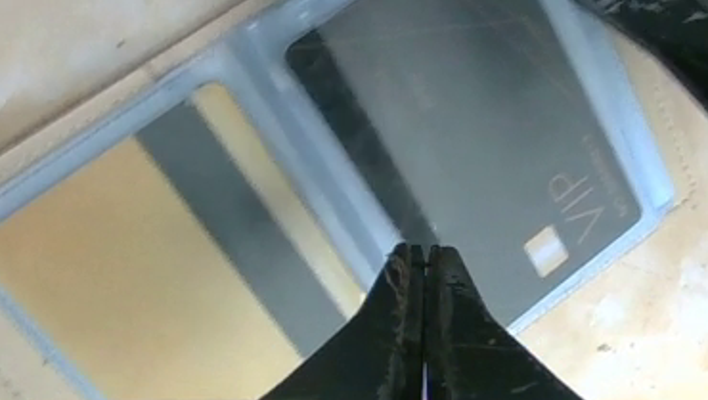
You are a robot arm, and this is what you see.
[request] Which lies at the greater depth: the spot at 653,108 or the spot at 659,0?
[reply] The spot at 653,108
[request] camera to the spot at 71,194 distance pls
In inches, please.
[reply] Around 6.5 inches
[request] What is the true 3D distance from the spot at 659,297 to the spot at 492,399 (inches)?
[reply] Around 6.3 inches
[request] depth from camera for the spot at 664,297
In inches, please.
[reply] Around 8.9 inches
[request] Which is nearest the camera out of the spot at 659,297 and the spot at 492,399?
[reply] The spot at 492,399
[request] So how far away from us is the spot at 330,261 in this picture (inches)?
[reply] Around 7.2 inches
